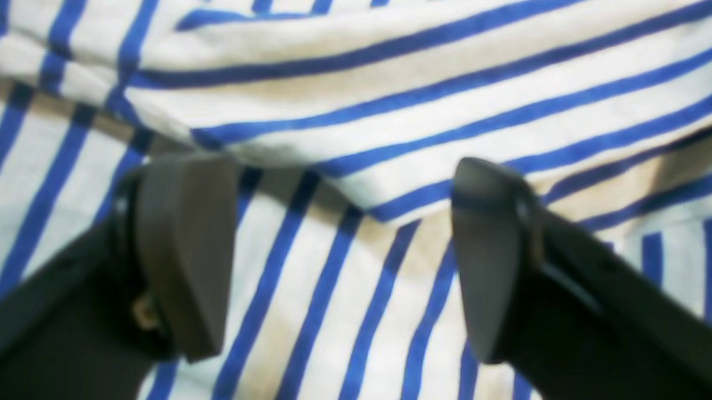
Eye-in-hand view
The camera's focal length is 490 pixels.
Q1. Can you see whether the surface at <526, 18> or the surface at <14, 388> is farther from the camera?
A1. the surface at <526, 18>

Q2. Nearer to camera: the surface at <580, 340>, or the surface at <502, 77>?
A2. the surface at <580, 340>

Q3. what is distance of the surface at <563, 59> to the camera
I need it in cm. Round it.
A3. about 16 centimetres

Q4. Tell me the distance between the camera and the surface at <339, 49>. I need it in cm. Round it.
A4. about 15 centimetres

